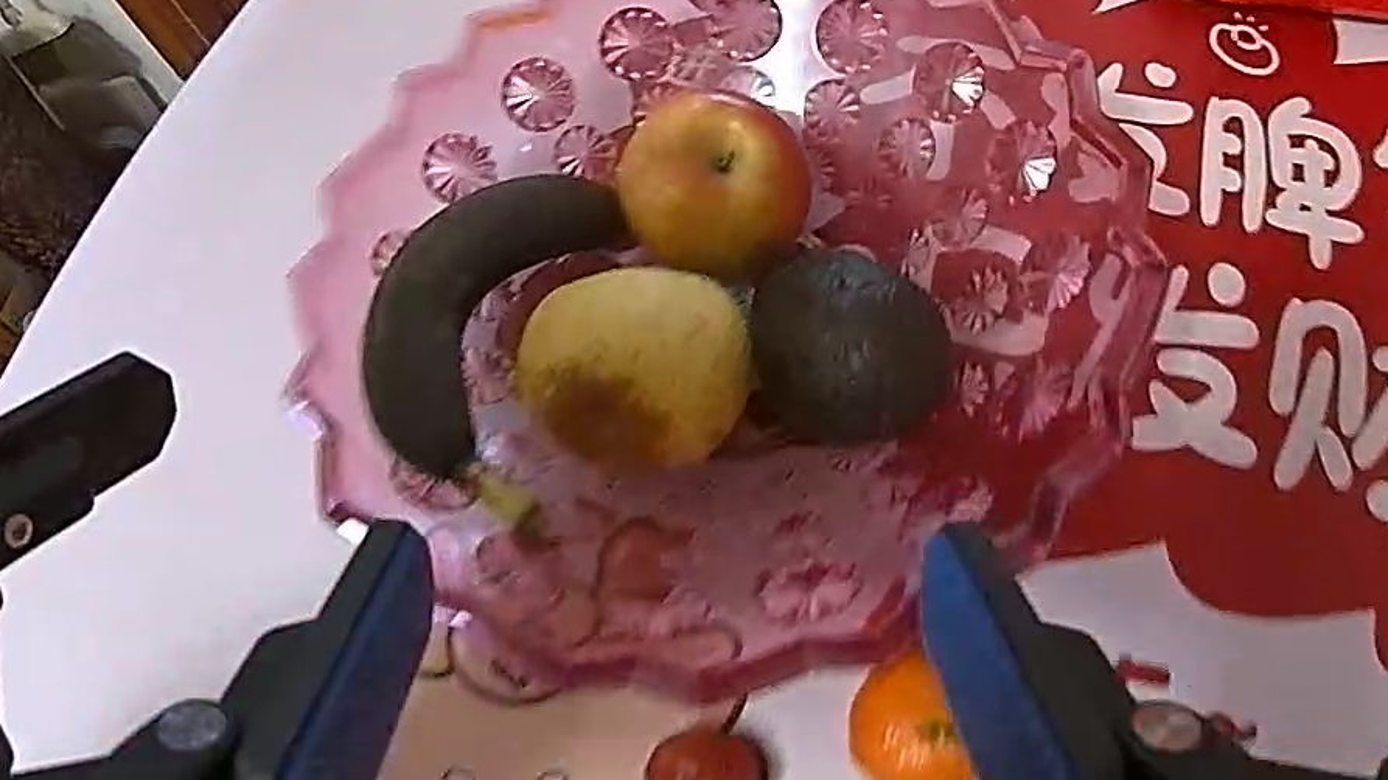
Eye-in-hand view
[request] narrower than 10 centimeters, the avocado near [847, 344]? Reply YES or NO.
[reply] YES.
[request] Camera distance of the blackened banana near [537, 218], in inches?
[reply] 13.0 inches.
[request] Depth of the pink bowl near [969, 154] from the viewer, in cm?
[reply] 32.0 centimeters.
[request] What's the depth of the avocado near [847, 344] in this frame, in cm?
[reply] 26.8 centimeters.
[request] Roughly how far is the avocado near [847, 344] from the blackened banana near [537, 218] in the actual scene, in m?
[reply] 0.122 meters.
